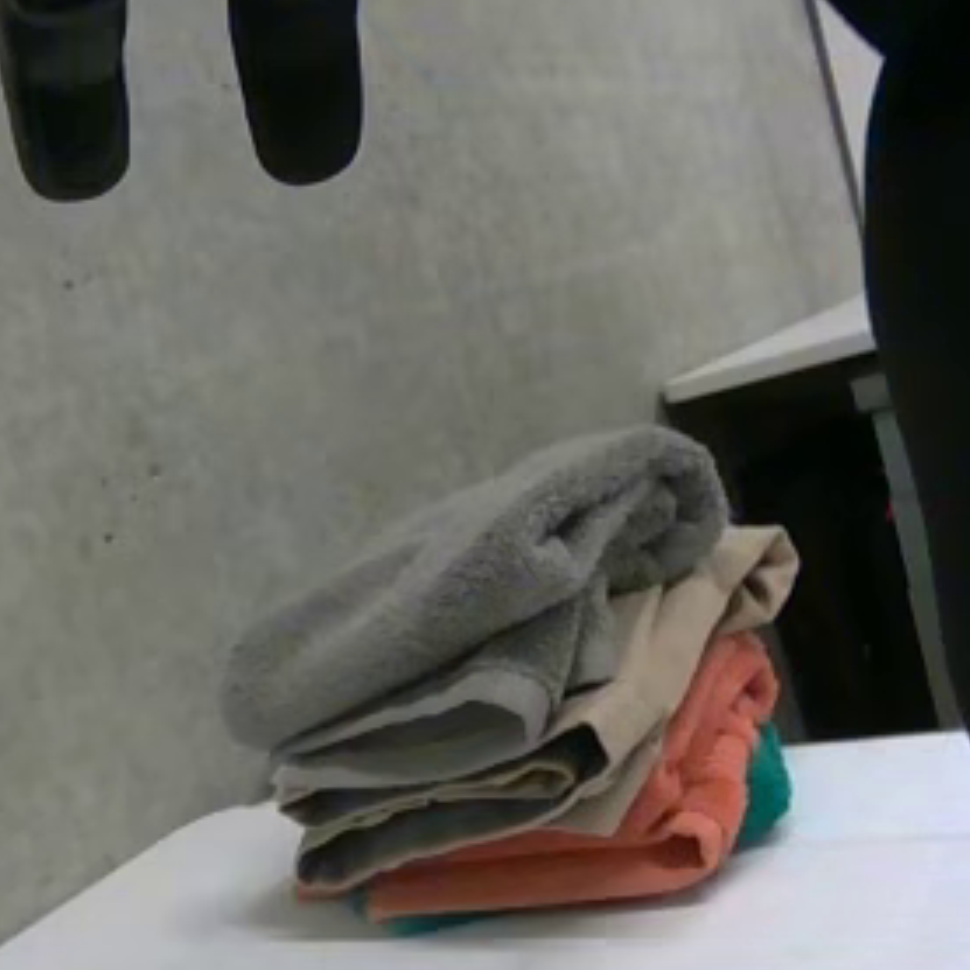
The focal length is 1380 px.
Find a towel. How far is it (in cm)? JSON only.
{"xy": [523, 555], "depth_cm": 54.2}
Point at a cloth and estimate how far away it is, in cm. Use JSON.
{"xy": [688, 817], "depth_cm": 57.6}
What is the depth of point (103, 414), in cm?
97.4
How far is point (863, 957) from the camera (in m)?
0.50
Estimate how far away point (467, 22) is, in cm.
146.6
